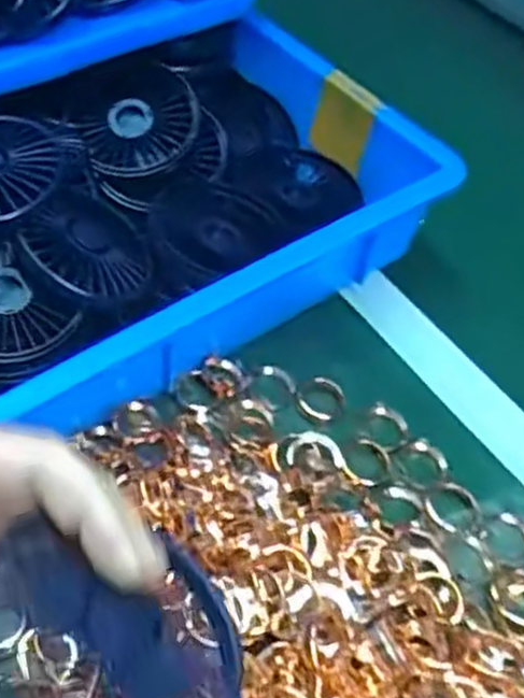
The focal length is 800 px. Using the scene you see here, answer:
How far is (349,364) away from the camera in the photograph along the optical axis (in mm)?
507

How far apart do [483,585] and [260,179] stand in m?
0.282

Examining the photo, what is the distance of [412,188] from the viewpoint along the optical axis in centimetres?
48.7

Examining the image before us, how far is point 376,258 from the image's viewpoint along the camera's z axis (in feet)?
1.685

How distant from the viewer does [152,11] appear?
504mm

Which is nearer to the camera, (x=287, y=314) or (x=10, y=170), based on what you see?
(x=10, y=170)

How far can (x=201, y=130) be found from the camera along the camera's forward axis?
511 mm

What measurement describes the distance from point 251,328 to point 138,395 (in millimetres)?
83

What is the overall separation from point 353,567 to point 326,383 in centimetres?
11.6

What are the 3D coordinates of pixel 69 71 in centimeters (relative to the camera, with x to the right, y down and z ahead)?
(-12.0, -17.4, 48.1)

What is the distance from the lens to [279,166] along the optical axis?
557mm

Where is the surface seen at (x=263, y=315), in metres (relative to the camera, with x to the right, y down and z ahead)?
(0.000, -0.020, 0.477)

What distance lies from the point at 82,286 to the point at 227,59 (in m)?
0.235

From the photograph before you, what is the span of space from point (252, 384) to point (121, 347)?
0.108 meters

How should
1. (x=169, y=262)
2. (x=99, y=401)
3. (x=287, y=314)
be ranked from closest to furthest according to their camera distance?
1. (x=99, y=401)
2. (x=169, y=262)
3. (x=287, y=314)

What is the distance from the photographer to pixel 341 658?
13.39 inches

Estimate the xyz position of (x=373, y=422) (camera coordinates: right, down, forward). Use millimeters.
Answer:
(62, 41, 472)

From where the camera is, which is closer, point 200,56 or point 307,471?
point 307,471

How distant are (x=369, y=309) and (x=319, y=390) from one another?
7.8 cm

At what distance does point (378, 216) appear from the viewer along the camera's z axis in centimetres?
46.4

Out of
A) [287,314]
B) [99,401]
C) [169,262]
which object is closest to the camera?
[99,401]

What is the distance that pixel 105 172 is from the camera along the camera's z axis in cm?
49.6

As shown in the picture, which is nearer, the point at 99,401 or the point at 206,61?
the point at 99,401
